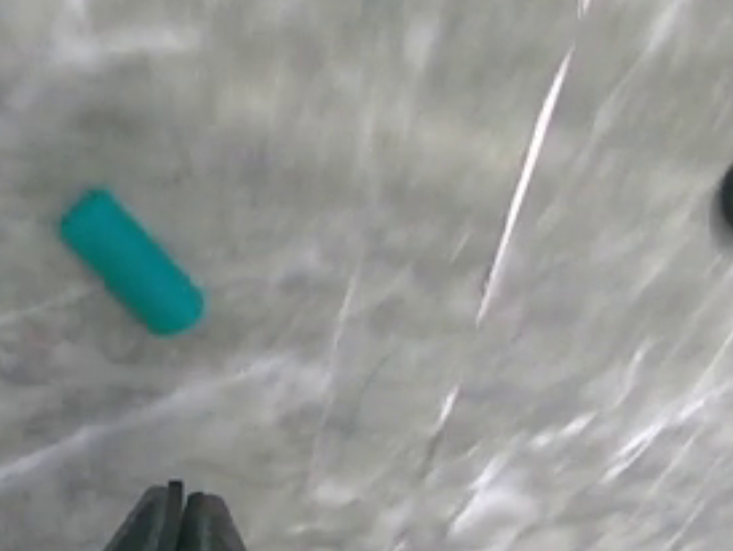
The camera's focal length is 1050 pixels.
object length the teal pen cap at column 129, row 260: 3 centimeters
